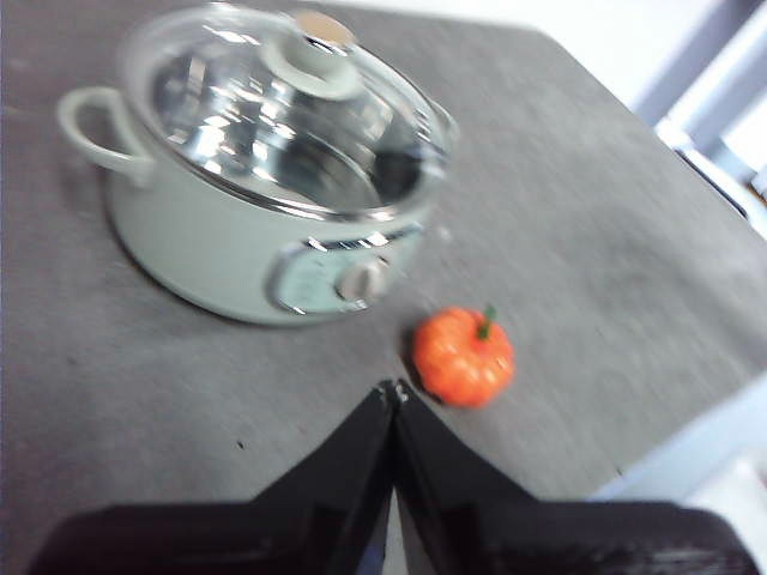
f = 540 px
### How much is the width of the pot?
Best guess: 244 mm.

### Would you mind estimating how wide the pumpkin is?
About 86 mm, judging by the image.

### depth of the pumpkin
It's 431 mm away.

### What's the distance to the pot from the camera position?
That's 519 mm.

